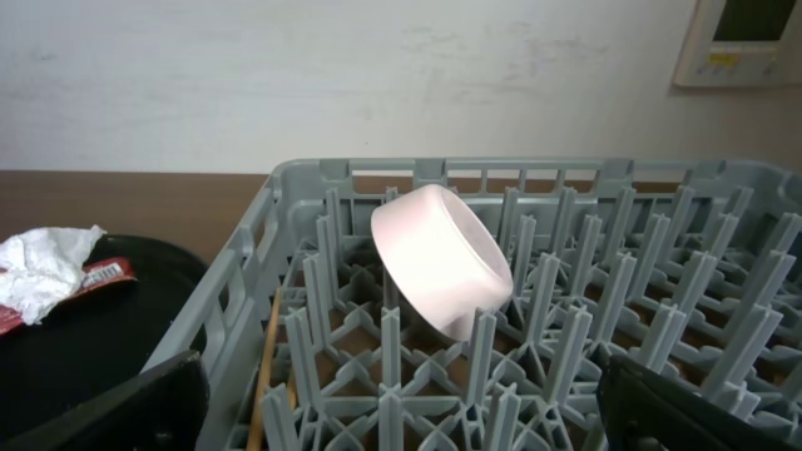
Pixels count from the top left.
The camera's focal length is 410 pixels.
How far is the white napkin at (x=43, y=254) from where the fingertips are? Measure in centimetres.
43.5
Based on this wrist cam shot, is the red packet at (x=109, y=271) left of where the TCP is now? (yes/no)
yes
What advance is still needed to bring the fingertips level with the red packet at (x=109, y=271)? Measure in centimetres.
26.8
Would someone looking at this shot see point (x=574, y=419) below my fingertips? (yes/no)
yes
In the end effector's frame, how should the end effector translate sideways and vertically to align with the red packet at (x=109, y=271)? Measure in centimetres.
28.6 left, 13.6 down
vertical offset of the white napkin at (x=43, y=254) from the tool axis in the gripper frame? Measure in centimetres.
11.2 down
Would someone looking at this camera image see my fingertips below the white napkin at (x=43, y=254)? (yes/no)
yes
